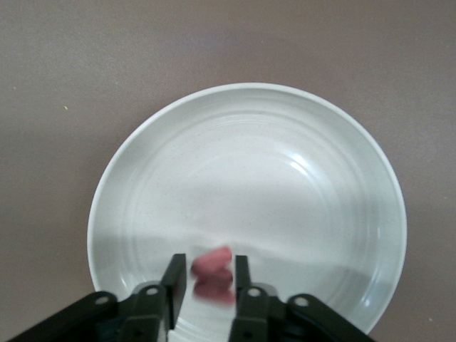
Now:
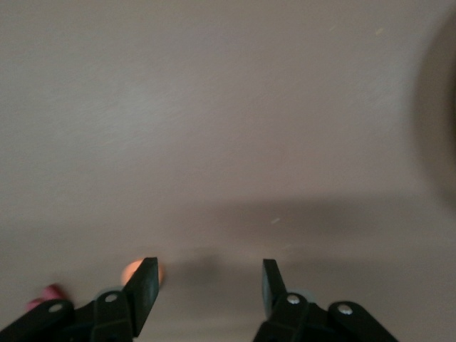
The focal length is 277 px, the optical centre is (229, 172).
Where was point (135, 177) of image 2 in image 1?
out of view
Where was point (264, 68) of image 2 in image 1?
out of view
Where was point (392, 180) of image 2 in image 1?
[48, 262]
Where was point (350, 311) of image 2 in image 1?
on the gripper
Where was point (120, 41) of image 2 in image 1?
out of view
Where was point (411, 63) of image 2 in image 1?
[94, 148]
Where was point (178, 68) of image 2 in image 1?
out of view
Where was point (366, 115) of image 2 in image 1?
[34, 189]
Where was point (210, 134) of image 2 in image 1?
out of view
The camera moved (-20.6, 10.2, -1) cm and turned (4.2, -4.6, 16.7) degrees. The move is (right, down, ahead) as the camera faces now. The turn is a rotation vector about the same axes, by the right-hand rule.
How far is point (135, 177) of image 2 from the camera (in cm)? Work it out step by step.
In image 1: out of view, so can't triangulate
Depth ≈ 20.5 cm
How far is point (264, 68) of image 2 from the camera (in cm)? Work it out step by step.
In image 1: out of view, so can't triangulate
Depth ≈ 20.1 cm
